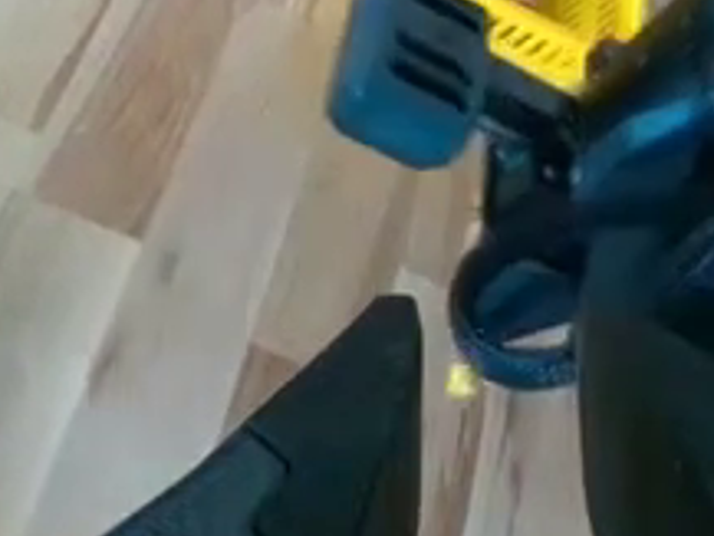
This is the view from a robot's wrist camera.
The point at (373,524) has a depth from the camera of 6.4 cm.
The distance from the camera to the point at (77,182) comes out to 35.4 cm.
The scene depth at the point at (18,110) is 35.5 cm.
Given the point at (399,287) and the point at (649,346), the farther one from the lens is the point at (399,287).
